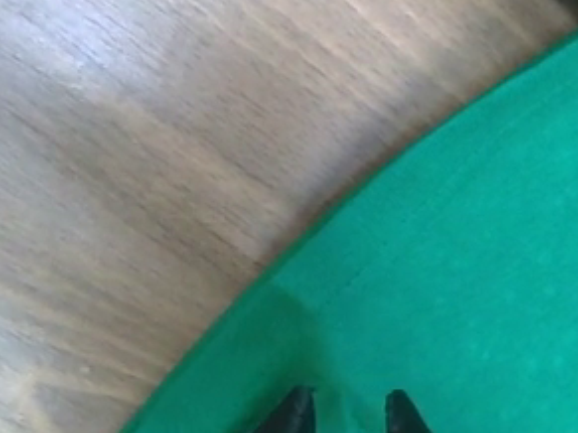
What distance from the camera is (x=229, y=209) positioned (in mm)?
165

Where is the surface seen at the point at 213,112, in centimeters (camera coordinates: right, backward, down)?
(-1.5, -16.2, -2.0)

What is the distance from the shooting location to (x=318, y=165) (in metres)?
0.17

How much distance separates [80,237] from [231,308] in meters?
0.03

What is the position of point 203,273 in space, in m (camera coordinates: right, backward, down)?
(-0.018, -0.165, 0.012)

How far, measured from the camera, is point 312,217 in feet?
0.55

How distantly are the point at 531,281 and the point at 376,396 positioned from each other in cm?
4.4

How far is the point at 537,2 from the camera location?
6.63 inches

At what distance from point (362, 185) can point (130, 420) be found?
70 millimetres

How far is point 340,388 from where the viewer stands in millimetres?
170

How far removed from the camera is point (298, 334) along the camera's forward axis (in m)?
0.17

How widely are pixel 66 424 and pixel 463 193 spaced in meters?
0.10

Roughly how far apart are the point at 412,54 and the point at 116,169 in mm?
65

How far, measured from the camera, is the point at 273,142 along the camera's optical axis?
0.16 meters

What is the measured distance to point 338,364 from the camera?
0.556 feet

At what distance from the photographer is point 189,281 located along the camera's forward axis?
0.17 meters

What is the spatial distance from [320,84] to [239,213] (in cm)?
3.1

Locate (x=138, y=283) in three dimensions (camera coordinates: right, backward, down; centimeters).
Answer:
(-3.1, -16.4, 1.4)
